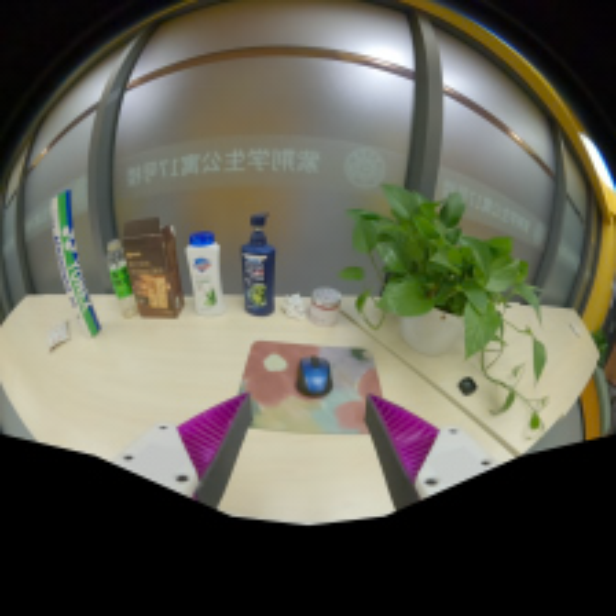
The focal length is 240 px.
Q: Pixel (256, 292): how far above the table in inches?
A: 2.7
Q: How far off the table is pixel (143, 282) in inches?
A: 4.1
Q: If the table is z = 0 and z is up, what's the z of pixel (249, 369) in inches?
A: 0.0
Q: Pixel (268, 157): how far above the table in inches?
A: 14.6
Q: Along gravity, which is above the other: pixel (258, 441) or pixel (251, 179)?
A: pixel (251, 179)
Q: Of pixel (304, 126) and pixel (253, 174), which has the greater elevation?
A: pixel (304, 126)
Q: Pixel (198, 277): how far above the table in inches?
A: 4.2
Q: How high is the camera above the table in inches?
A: 13.8
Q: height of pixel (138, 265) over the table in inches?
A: 5.9
